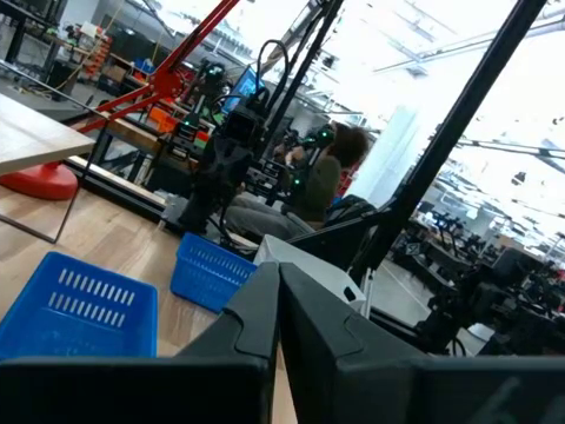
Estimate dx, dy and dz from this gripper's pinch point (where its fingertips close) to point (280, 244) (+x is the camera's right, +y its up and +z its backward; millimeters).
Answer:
(-5, -41, -617)

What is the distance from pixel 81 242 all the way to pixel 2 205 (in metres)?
0.116

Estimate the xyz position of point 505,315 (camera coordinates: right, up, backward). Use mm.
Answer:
(423, -197, -760)

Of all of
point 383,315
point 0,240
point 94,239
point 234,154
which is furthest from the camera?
point 383,315

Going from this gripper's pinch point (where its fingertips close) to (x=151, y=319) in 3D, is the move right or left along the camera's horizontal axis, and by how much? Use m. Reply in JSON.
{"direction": "left", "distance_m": 0.123}

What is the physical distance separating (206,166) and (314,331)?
2.146ft

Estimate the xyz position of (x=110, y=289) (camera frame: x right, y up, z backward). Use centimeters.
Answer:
(-17.5, -7.8, -37.1)

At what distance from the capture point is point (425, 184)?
0.785 meters

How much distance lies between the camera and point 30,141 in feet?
1.067

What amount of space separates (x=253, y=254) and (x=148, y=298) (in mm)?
418

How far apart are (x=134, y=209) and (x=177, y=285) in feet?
0.869

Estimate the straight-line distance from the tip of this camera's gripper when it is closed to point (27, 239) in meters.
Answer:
0.470

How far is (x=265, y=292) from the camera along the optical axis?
0.272ft

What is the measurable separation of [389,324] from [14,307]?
0.750 m

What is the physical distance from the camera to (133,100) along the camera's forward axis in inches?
25.26

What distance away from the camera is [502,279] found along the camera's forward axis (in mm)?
803

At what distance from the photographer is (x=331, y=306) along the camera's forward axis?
0.252 feet

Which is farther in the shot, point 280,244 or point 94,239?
point 280,244

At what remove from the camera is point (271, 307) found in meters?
0.076

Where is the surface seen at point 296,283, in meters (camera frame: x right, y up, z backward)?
(0.003, -0.017, -0.090)

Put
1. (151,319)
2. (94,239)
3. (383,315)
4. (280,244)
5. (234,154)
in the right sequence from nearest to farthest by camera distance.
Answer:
(151,319), (94,239), (234,154), (280,244), (383,315)

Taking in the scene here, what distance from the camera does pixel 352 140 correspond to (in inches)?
84.95

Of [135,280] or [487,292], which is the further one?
[487,292]

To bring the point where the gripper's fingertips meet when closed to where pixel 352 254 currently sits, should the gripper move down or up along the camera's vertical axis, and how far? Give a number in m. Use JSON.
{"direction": "down", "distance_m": 0.076}

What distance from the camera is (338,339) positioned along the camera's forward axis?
6.5 cm

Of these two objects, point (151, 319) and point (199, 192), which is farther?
point (199, 192)

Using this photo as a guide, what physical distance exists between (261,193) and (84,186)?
0.351 m
